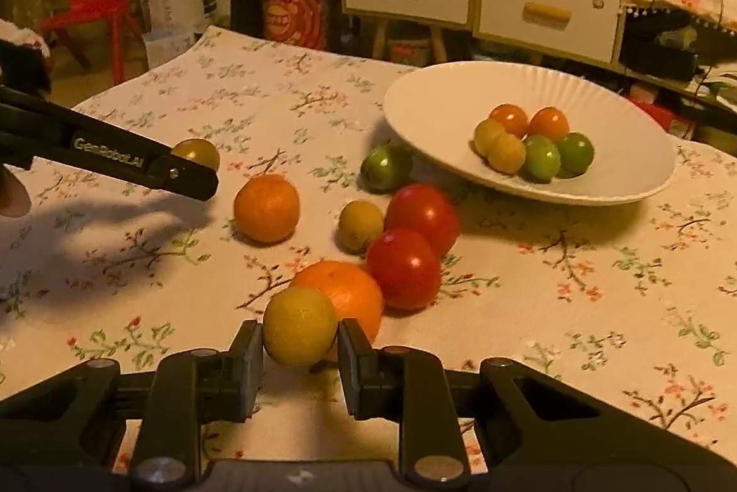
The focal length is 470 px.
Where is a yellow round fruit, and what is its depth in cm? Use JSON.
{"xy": [300, 318], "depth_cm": 14.5}
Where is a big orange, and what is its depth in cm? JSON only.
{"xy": [357, 296], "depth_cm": 18.2}
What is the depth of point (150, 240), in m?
0.269
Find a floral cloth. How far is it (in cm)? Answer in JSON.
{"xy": [669, 304], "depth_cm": 18.9}
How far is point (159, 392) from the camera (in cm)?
7.9
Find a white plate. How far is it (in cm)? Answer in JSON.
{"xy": [434, 107], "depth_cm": 33.3}
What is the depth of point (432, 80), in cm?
34.9
